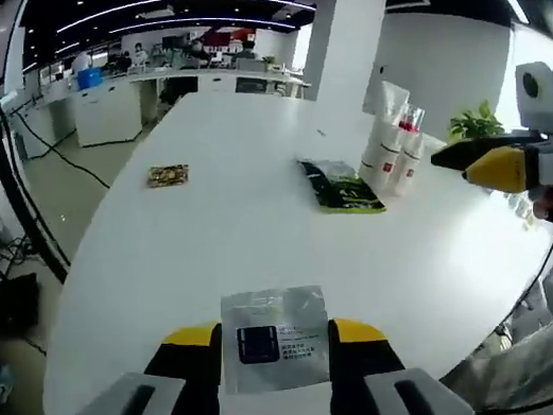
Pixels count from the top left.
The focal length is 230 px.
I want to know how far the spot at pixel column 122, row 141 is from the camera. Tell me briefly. Its depth is about 2023 mm.
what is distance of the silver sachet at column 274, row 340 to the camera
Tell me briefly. Roughly 102 mm.
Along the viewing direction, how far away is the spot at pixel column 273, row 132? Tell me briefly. Depth: 517 mm.
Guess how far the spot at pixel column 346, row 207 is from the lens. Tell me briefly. 302 mm, roughly.
